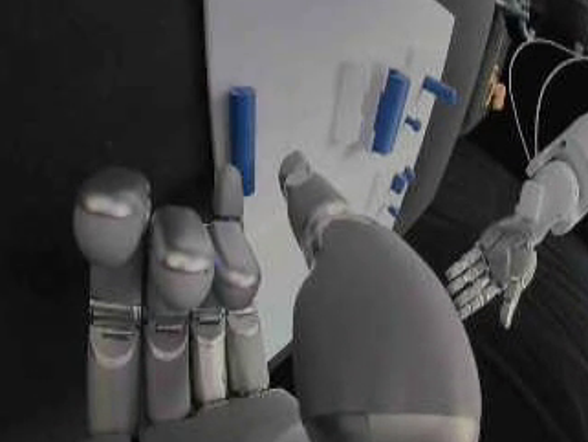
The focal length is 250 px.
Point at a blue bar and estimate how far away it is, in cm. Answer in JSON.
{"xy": [391, 112], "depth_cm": 18.3}
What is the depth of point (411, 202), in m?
0.525
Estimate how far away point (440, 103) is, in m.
0.351
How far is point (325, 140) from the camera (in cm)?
19.6
